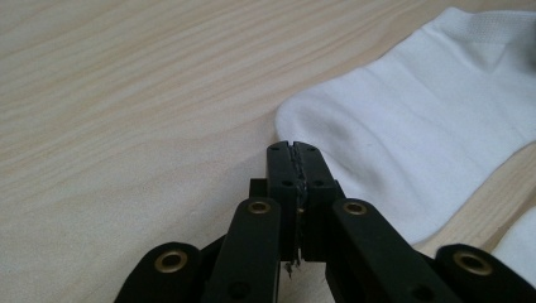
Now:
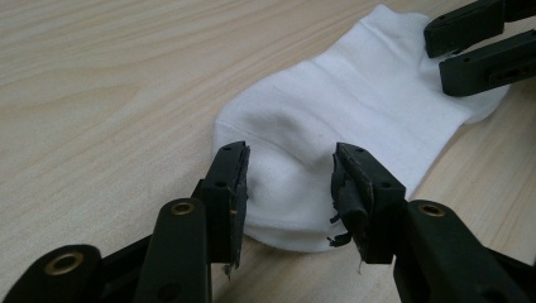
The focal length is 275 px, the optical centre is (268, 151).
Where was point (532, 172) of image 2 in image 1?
out of view
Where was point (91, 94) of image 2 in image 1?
[180, 172]
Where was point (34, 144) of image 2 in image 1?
[127, 237]
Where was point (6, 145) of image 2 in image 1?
[102, 238]
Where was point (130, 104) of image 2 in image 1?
[220, 185]
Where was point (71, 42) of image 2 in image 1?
[157, 106]
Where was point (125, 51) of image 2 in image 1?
[212, 115]
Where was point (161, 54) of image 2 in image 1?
[248, 119]
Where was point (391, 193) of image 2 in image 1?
on the gripper
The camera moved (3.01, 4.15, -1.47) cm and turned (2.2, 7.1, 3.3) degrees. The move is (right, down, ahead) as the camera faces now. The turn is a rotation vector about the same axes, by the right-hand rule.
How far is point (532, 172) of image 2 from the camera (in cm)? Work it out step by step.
In image 1: out of view, so can't triangulate
Depth by eye ≈ 15.2 cm
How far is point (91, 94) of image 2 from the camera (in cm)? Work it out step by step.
In image 1: (180, 172)
Lens distortion: small
With the camera's turn undone = (180, 172) rotated by (-2.2, -7.1, -3.3) degrees = (142, 190)
Disparity in y = 190 - 94 = 96 px
Pixels from centre = 190 - 151 = 39 px
Depth = (focal length × move down - pixels from centre × move ahead) / disparity = (275 × 4.15 - 39 × (-1.47)) / 96 = (1141.25 - (-57.33)) / 96 = 1198.58 / 96 = 12.5 cm
